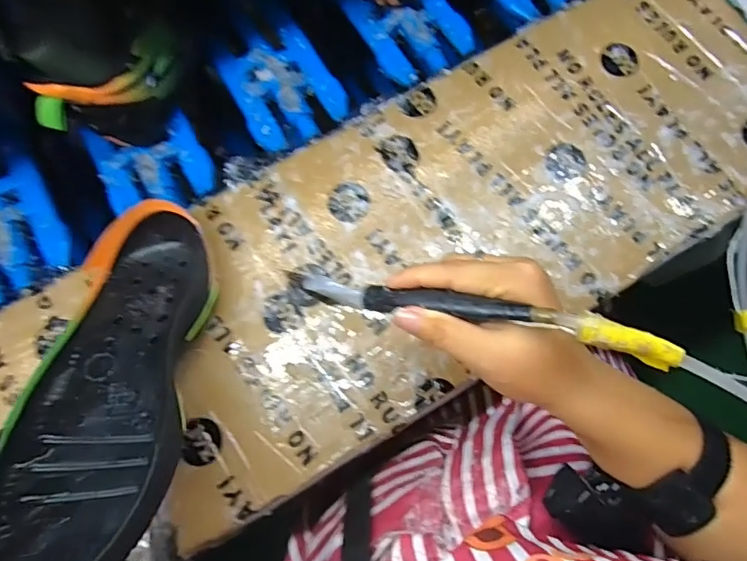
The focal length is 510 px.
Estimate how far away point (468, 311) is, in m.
0.26
